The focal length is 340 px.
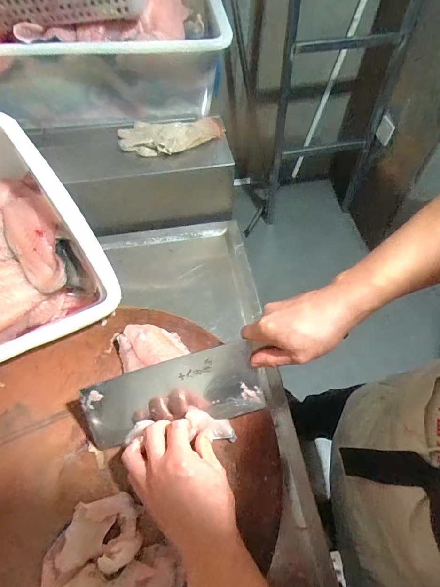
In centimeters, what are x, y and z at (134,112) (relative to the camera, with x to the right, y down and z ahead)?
(-16.7, -35.4, 66.3)

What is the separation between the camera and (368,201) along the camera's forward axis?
69.95 inches

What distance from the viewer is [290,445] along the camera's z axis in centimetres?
50.0

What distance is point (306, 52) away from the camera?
1312 mm

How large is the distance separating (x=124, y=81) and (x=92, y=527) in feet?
2.17

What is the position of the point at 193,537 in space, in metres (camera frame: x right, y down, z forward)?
(-0.023, 0.218, 0.303)

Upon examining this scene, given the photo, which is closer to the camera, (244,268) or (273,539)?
(273,539)

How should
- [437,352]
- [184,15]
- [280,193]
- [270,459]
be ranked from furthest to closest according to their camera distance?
[280,193], [437,352], [184,15], [270,459]

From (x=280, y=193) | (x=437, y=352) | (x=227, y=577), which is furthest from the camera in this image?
(x=280, y=193)

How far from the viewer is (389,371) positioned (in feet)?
4.35

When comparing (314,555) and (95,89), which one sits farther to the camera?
(95,89)

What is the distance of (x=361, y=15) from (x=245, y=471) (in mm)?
1873

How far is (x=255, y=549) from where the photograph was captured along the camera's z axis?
35.7 centimetres

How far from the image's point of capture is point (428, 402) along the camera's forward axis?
1.147ft

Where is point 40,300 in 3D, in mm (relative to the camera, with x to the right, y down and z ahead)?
(-269, 11, 507)

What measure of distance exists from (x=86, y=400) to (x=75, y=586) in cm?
17.0

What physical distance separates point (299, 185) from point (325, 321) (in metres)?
1.86

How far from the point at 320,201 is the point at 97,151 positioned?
155.8 cm

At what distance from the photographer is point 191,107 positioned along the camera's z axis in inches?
26.68

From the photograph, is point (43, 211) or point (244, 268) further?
point (244, 268)

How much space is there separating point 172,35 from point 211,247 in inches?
14.10

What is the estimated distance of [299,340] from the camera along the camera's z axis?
1.169ft

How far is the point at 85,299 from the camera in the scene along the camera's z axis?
551 mm
